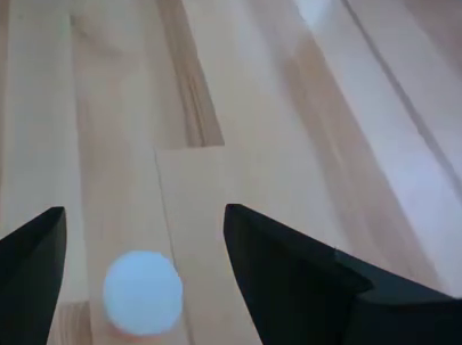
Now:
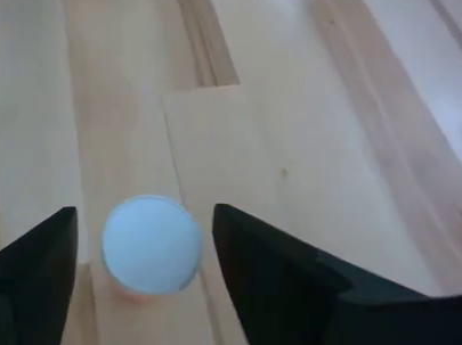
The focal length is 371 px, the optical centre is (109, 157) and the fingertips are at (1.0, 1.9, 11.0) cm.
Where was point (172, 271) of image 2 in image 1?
[162, 313]
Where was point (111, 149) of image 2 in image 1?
[111, 204]
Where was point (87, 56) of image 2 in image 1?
[91, 114]
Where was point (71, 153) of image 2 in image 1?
[75, 205]
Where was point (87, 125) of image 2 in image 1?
[90, 180]
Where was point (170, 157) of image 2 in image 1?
[162, 212]
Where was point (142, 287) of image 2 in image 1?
[135, 327]
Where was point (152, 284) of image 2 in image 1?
[144, 324]
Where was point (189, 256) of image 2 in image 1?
[174, 307]
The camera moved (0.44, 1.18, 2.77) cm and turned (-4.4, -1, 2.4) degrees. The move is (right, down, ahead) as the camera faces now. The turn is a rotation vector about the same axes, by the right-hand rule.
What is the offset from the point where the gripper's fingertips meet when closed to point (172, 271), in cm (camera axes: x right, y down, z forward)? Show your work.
Match in image 1: (162, 313)
Lens distortion: small
Corrected for the turn = (162, 313) rotated by (4.4, 1, -2.4) degrees = (173, 278)
Parallax in y = 278 - 271 = 7 px, too small to triangulate
Depth by eye ≈ 9.9 cm
Right of the camera = (x - centre x) · depth / focal length = (172 - 109) · 9.9 / 371 = 1.7 cm
Down from the camera = (y - centre y) · depth / focal length = (271 - 157) · 9.9 / 371 = 3.0 cm
Offset = (right, down, depth) - fingertips = (1.7, 3.0, 9.9) - (1.0, 1.9, 11.0) = (0.7, 1.1, -1.1) cm
Is that point where the fingertips would close? yes
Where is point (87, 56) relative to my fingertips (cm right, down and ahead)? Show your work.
Match in image 1: (91, 114)
Lens distortion: small
Corrected for the turn = (91, 114) rotated by (4.4, 1, -2.4) degrees = (95, 86)
Parallax in y = 86 - 56 = 30 px
Pixels from centre = 86 - 157 = -71 px
Depth = (focal length · move down - pixels from centre · move ahead) / parallax = (371 · 1.18 - (-71) · 2.77) / 30 = (437.78 - (-196.67)) / 30 = 634.45 / 30 = 21.1 cm
Right of the camera = (x - centre x) · depth / focal length = (87 - 109) · 21.1 / 371 = -1.3 cm
Down from the camera = (y - centre y) · depth / focal length = (56 - 157) · 21.1 / 371 = -5.7 cm
Offset = (right, down, depth) - fingertips = (-1.3, -5.7, 21.1) - (1.0, 1.9, 11.0) = (-2.3, -7.6, 10.1) cm
Is that point where the fingertips would close? no
